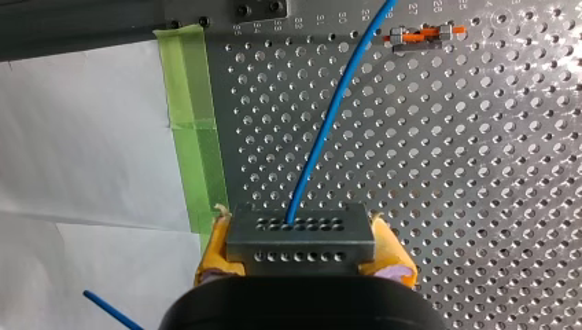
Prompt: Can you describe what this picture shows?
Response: A gripper with a dark perforated block between its orange-yellow fingers is seen above a grey metal surface full of holes, with blue cables, green tape, white sheets and a small orange and metal part around it.

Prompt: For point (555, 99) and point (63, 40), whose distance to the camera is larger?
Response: point (63, 40)

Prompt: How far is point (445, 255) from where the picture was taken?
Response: approximately 40.9 cm

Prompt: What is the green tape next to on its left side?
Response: White paper-like sheets

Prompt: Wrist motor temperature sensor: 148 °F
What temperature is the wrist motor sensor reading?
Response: 148 °F

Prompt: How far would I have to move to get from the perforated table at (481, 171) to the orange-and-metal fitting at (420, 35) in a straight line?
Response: approximately 20.7 cm

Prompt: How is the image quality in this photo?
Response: The photo is a little soft and low in detail, but the main things are easy to make out.

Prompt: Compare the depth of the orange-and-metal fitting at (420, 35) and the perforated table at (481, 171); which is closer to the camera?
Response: the orange-and-metal fitting

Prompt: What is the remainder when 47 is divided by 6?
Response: The remainder is 5, since 6 times 7 is 42.

